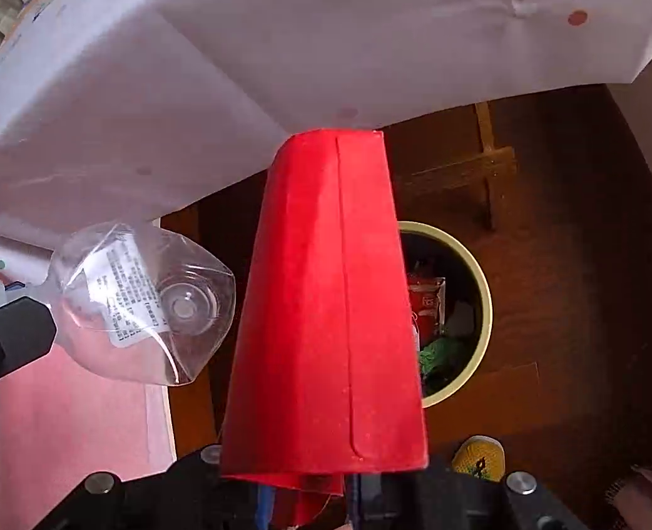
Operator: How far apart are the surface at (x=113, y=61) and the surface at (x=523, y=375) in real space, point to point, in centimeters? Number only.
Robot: 72.9
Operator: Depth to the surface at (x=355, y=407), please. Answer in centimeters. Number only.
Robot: 6.3
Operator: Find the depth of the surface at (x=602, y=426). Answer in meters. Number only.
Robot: 0.537
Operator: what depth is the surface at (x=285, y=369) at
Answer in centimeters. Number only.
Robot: 6.7
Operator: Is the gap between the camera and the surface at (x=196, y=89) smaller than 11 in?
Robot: yep
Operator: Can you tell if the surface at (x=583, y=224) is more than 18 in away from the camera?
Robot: yep
